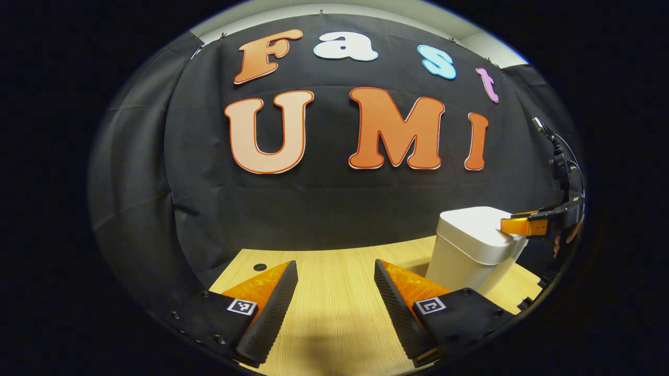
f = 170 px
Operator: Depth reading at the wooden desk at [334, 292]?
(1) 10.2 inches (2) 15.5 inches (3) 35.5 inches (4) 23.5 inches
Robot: 2
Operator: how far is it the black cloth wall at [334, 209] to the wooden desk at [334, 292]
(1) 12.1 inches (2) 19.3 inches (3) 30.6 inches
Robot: 1
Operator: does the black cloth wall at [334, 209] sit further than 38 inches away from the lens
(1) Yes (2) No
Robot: 2
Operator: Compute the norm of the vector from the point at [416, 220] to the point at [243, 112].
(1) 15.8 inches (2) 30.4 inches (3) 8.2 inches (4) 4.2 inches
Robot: 2
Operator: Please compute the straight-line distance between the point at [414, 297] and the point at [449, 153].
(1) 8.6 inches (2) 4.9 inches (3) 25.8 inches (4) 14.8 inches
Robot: 3
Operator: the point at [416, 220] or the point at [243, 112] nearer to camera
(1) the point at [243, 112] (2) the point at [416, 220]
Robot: 1
